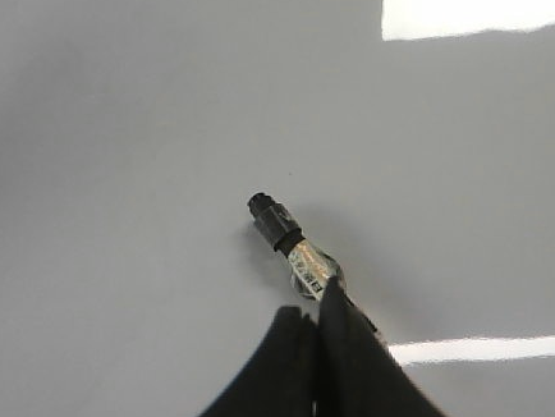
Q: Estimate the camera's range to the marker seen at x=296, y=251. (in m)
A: ~0.366 meters
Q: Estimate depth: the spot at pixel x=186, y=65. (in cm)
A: ~43.3 centimeters
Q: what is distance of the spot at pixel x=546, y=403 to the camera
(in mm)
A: ~346 millimeters
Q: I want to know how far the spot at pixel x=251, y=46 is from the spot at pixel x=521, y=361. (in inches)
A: ~10.5 inches
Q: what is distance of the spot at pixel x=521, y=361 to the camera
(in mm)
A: ~355 millimeters
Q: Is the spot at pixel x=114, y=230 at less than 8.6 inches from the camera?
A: Nope
